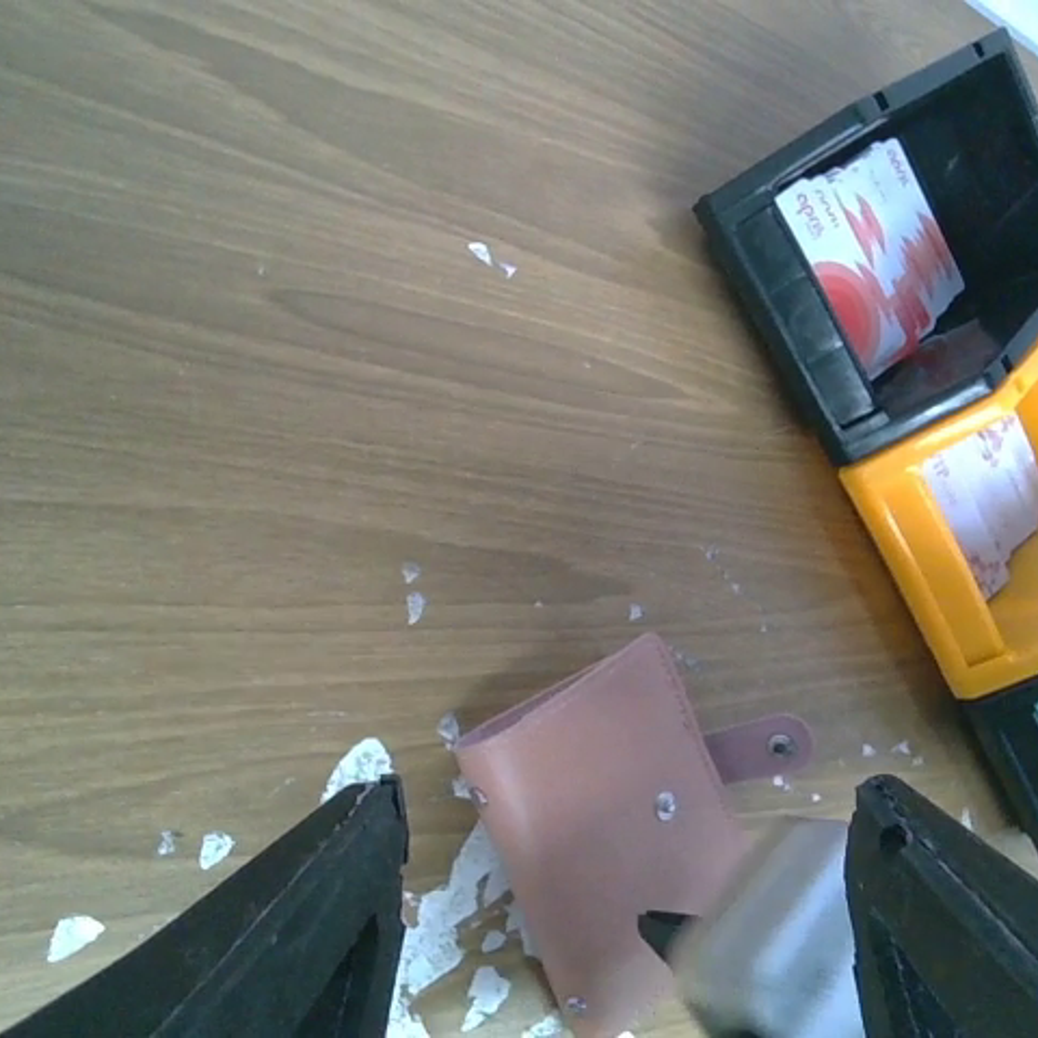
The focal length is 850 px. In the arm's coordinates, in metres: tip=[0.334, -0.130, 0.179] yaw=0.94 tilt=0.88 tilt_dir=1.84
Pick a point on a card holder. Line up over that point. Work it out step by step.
Card holder: pixel (593, 779)
Where the gripper would land: (255, 761)
Offset right in the picture ~ 0.095 m
Offset up in the picture ~ -0.008 m
Picture right, in the arm's axes = (cos(yaw), sin(yaw)) = (cos(0.94), sin(0.94)) = (0.590, 0.808)
Picture up, in the arm's axes = (-sin(yaw), cos(yaw)) = (-0.808, 0.590)
Move = offset right * picture right + offset up * picture up = 0.095 * (0.590, 0.808) + (-0.008) * (-0.808, 0.590) = (0.063, 0.072) m
New position = tip + move = (0.334, -0.130) + (0.063, 0.072) = (0.397, -0.058) m
Distance to move = sqrt(0.063**2 + 0.072**2) = 0.096 m
Lined up to begin with (within 0.02 m)? 0.096 >= 0.02, so no
